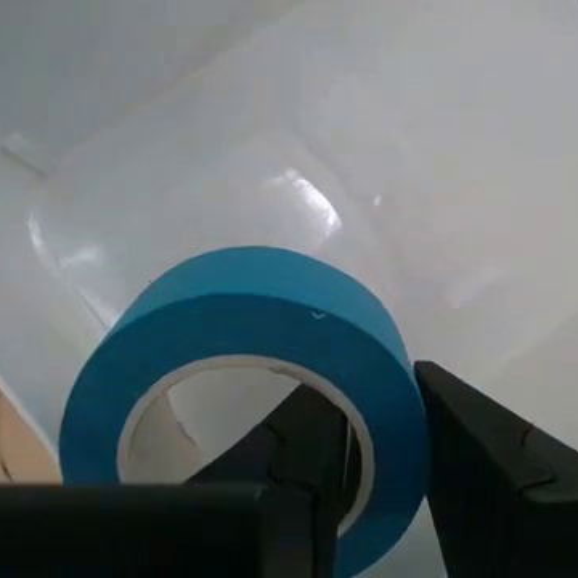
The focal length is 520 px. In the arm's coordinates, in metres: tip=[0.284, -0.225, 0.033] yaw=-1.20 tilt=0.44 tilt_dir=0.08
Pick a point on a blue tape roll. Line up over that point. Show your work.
Blue tape roll: pixel (251, 299)
Spot straight below the gripper: (348, 363)
Gap right in the picture ~ -0.027 m
Gap up in the picture ~ 0.015 m
Picture right, in the arm's axes = (cos(yaw), sin(yaw)) = (cos(-1.20), sin(-1.20)) = (0.362, -0.932)
Picture up, in the arm's axes = (-sin(yaw), cos(yaw)) = (0.932, 0.362)
Move = gap right * picture right + gap up * picture up = -0.027 * (0.362, -0.932) + 0.015 * (0.932, 0.362) = (0.004, 0.031) m
New position = tip + move = (0.284, -0.225) + (0.004, 0.031) = (0.288, -0.194) m
Length of the move = sqrt(0.004**2 + 0.031**2) = 0.031 m
Lined up already (within 0.02 m)? 0.031 >= 0.02, so no
